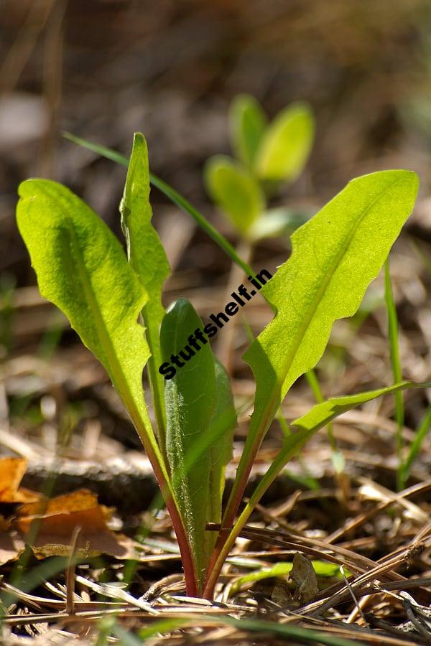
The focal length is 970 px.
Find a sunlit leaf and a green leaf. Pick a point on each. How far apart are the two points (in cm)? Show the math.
Sunlit leaf: at (146, 262), depth: about 21.5 cm
Green leaf: at (322, 291), depth: about 20.9 cm
Difference in the image plane: about 3.9 cm
Depth difference = 21.5 - 20.9 = 0.6 cm
Total distance = sqrt(difference in the image plane^2 + depth difference^2) = sqrt(3.9^2 + 0.6^2) = 3.9 cm
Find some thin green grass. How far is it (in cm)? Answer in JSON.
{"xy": [395, 367], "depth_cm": 24.3}
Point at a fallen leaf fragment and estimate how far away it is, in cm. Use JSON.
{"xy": [63, 526], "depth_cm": 23.0}
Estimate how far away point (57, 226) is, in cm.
20.6
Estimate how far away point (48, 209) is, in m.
0.20
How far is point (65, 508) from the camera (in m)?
0.23
